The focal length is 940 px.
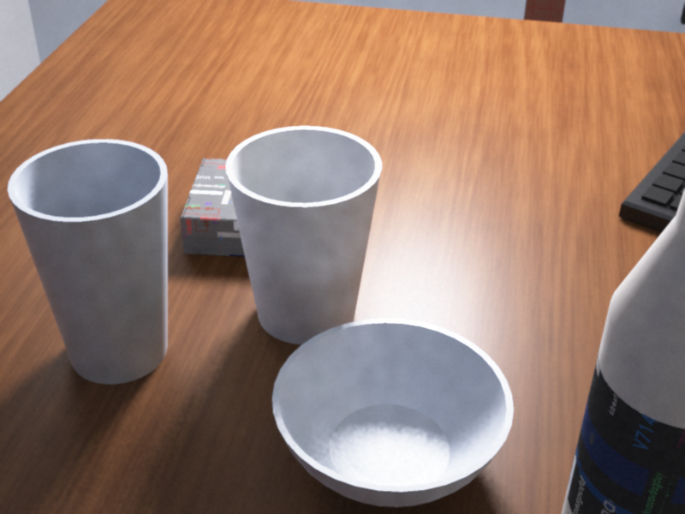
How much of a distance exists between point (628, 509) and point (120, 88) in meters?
0.563

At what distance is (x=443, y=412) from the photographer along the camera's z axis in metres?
0.470

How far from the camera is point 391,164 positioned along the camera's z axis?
2.228 ft

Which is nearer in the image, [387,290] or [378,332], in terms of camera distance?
[378,332]

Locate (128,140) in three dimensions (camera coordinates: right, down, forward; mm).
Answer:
(-160, -88, 705)

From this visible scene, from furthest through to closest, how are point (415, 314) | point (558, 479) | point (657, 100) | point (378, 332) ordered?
1. point (657, 100)
2. point (415, 314)
3. point (378, 332)
4. point (558, 479)

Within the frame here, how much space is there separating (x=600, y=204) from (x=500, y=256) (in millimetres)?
98

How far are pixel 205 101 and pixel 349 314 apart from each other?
30.2 centimetres

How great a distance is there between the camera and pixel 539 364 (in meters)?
0.511

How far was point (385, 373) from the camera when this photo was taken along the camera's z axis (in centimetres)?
48.3

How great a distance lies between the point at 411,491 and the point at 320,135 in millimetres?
210

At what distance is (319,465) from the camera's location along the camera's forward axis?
1.318ft

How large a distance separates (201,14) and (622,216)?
1.550 ft

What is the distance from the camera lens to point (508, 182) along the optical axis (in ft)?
2.171

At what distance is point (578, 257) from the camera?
59.1 centimetres

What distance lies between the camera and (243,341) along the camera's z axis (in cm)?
52.4

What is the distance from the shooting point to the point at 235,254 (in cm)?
58.6

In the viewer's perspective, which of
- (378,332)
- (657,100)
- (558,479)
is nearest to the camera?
(558,479)

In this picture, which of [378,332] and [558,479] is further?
[378,332]

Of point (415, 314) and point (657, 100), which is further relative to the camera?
point (657, 100)

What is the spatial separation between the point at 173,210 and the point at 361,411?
0.738 feet

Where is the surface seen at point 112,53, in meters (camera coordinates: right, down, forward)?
(-0.203, -0.179, 0.827)

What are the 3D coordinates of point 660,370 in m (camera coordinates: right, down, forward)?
(0.105, 0.038, 0.310)
